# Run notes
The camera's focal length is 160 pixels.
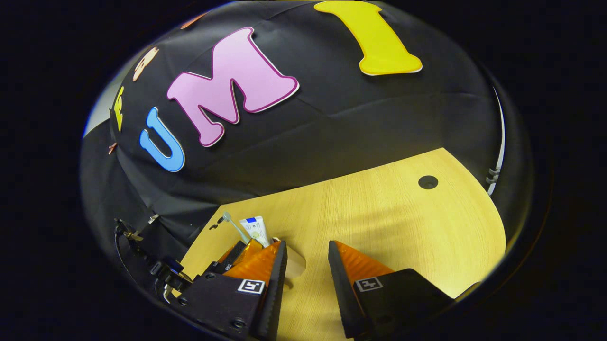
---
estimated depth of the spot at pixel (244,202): 68.8 cm.
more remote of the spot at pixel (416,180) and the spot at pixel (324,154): The spot at pixel (324,154).
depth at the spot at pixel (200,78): 26.0 cm.
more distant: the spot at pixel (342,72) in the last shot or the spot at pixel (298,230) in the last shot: The spot at pixel (298,230) in the last shot.
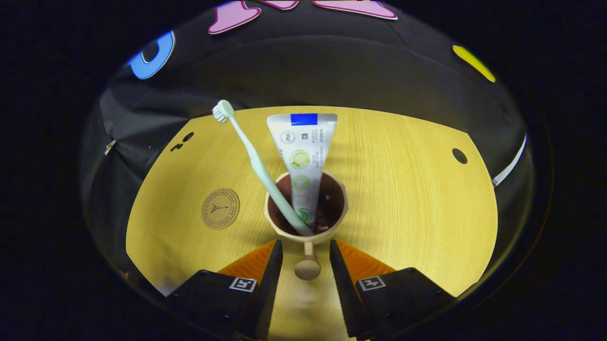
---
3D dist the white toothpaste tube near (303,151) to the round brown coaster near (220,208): 22.6 cm.
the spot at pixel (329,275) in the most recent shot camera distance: 16.3 cm.
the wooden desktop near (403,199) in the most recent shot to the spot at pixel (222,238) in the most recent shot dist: 31.7 cm.
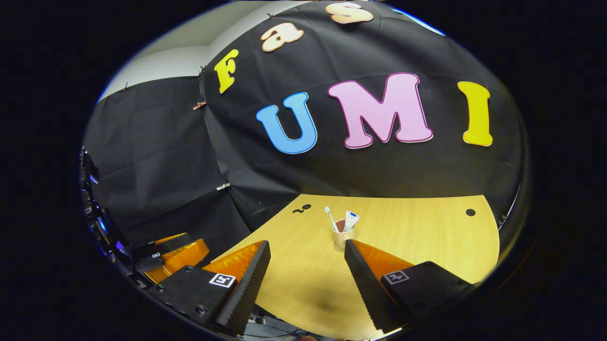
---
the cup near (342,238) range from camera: 46.2 cm.
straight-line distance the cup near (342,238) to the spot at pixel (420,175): 44.5 cm.
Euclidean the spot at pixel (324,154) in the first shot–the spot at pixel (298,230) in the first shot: 25.7 cm.
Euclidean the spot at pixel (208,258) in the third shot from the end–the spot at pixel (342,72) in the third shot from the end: 82.1 cm.
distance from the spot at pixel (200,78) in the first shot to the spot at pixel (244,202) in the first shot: 62.4 cm.
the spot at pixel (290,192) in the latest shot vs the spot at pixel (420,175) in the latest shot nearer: The spot at pixel (420,175) in the latest shot.
